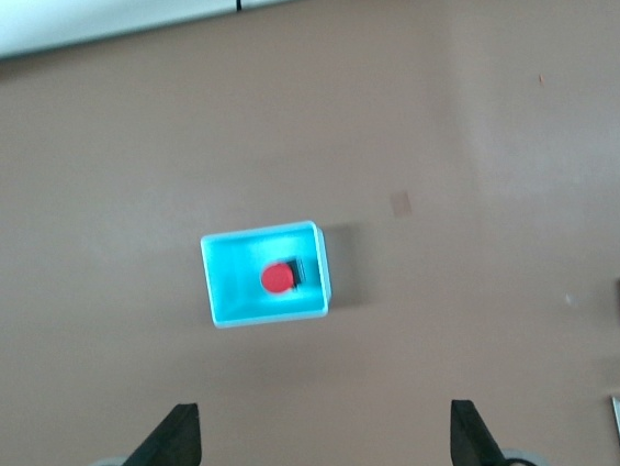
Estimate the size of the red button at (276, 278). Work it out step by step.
True span ≈ 3.9 cm
Edges: (261, 278), (293, 278)
Span in the image = 293 - 261 = 32 px
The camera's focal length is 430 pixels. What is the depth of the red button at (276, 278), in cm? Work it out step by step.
Distance from the camera = focal length · true span / span in the image = 430 · 3.9 / 32 = 52.4 cm
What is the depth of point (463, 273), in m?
0.56
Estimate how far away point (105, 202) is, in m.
0.60
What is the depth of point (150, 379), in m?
0.61
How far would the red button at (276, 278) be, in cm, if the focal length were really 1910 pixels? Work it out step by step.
Distance from the camera = focal length · true span / span in the image = 1910 · 3.9 / 32 = 232.8 cm
